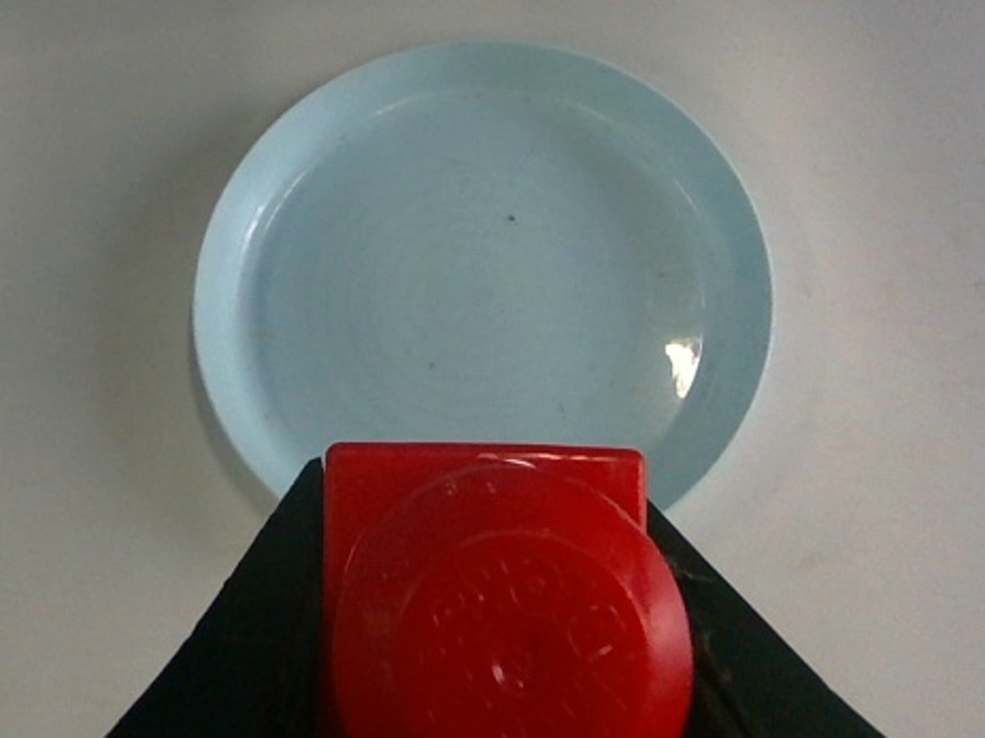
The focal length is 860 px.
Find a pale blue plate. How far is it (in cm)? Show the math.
Position in the image: (483, 243)
Opposite edges: (200, 261), (769, 280)
Span in pixels = √((769 - 200)² + (280 - 261)²) = 569 px
Physical span ≈ 18.6 cm
Depth = focal length × physical span / span in pixels = 860 × 18.6 / 569 = 28.1 cm
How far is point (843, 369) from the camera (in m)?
0.266
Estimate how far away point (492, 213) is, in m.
0.299
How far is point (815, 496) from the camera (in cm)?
25.2
